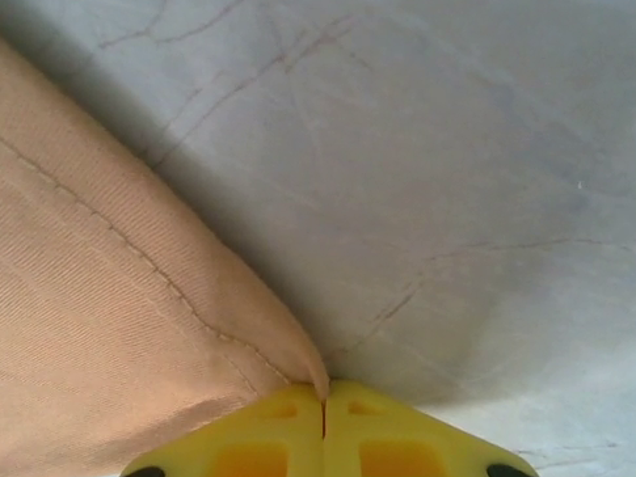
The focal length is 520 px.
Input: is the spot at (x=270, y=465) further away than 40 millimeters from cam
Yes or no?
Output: yes
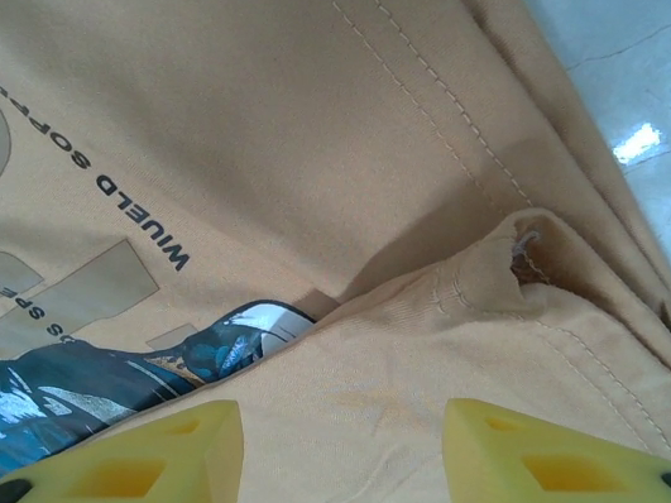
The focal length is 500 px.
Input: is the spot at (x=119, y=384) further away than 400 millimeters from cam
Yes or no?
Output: no
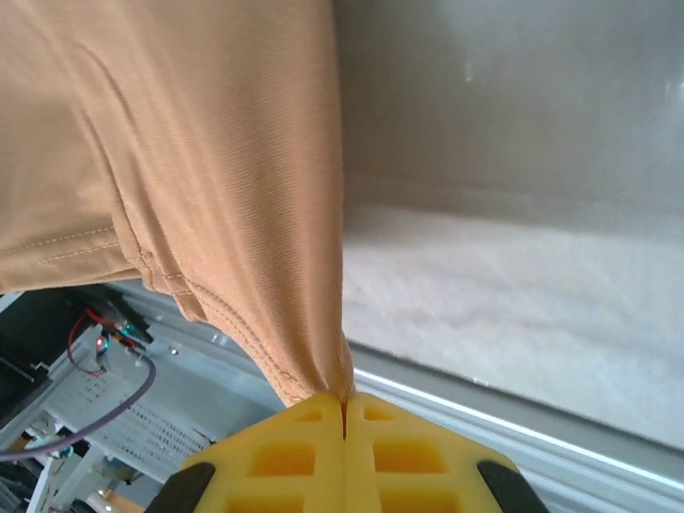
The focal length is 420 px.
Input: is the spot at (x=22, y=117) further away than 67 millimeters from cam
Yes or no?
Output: yes
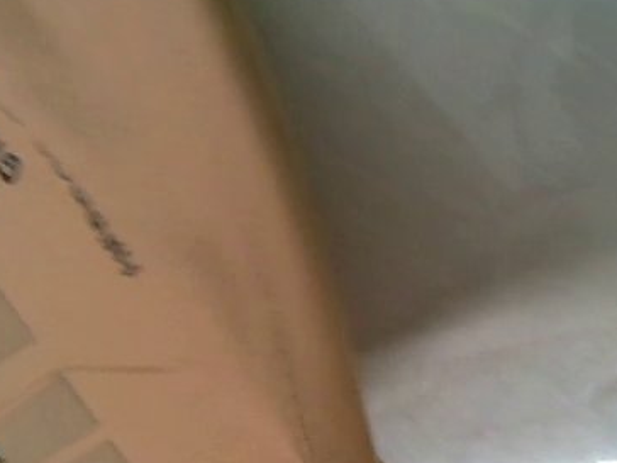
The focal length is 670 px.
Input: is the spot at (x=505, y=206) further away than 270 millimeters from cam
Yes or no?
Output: no
